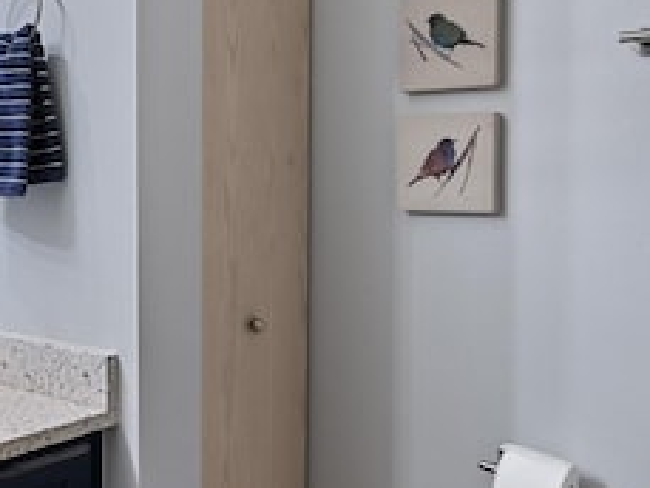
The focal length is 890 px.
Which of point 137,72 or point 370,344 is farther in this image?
point 370,344

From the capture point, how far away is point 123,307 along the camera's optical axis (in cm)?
171

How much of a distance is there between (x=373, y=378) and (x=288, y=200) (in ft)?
1.54

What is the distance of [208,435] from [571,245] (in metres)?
0.85

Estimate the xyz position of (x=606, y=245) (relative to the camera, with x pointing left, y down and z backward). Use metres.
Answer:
(-0.54, 0.00, -1.93)

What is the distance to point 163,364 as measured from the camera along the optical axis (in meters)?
1.77

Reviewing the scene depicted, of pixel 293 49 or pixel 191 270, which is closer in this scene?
pixel 191 270

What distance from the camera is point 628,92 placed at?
189cm

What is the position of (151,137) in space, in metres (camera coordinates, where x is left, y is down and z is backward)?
(0.34, -0.21, -1.70)

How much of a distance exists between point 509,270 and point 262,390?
0.61 meters

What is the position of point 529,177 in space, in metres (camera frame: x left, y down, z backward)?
(-0.41, -0.15, -2.00)

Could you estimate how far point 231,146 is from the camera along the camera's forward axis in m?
1.96

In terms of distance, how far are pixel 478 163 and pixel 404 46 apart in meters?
0.32

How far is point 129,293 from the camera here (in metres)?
1.70

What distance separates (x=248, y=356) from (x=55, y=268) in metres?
0.51

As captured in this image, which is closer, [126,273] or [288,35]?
[126,273]

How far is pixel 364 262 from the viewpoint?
7.25ft

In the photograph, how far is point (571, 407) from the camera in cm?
199

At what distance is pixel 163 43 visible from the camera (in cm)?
171

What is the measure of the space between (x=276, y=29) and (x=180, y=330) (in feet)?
2.51

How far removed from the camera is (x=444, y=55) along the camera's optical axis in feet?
6.71
